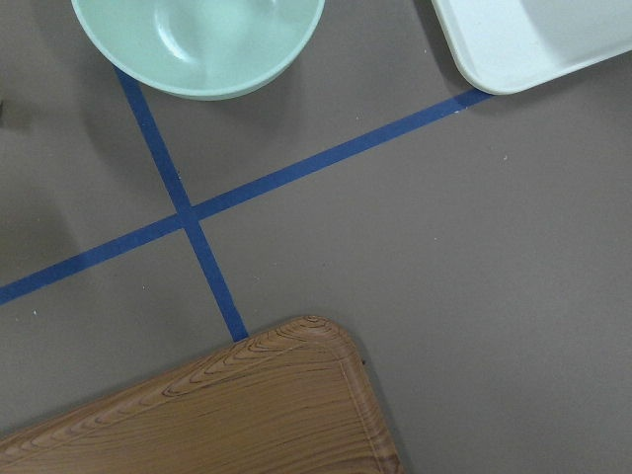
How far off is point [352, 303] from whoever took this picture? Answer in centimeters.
29.8

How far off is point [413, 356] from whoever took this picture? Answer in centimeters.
30.1

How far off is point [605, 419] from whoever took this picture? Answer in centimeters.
31.2

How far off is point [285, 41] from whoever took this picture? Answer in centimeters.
25.8

